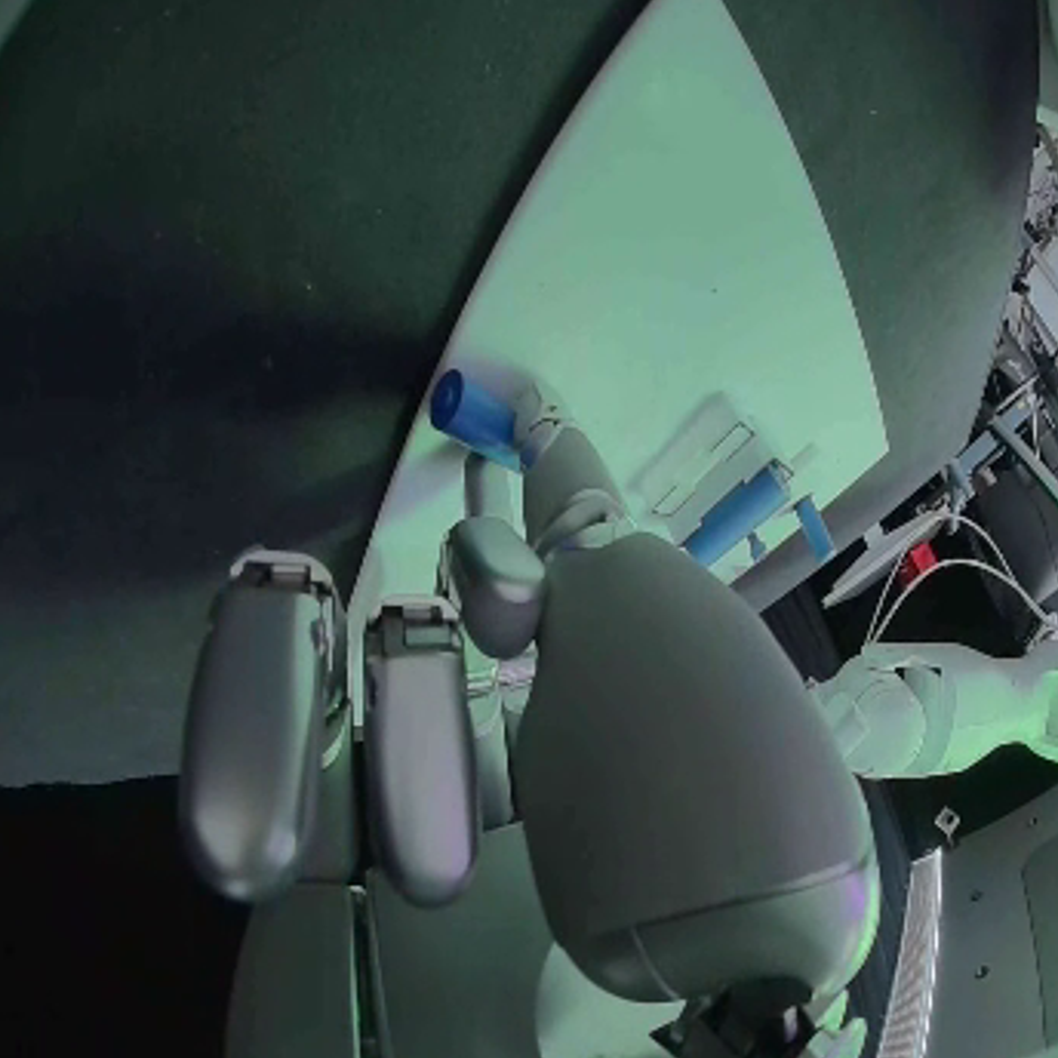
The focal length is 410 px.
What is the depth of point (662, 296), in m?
0.112
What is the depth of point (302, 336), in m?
0.083
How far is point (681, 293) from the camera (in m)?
0.114
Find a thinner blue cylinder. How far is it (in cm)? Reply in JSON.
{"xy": [462, 407], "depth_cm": 10.5}
